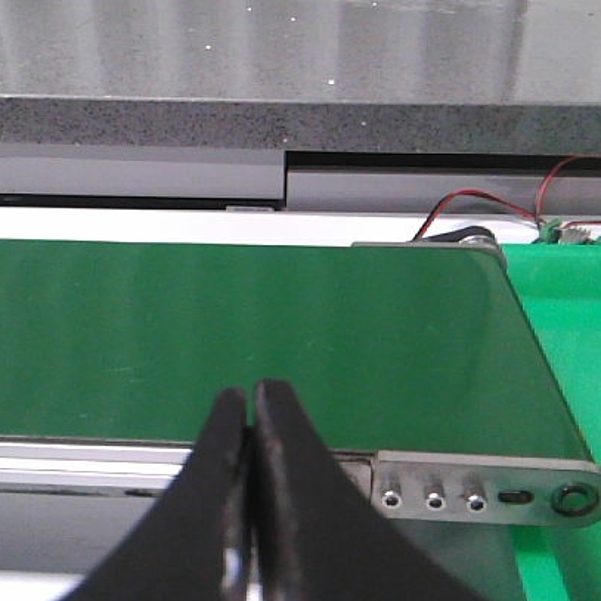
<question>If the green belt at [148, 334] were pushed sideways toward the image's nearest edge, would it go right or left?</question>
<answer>left</answer>
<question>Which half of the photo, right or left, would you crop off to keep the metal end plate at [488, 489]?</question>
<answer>left</answer>
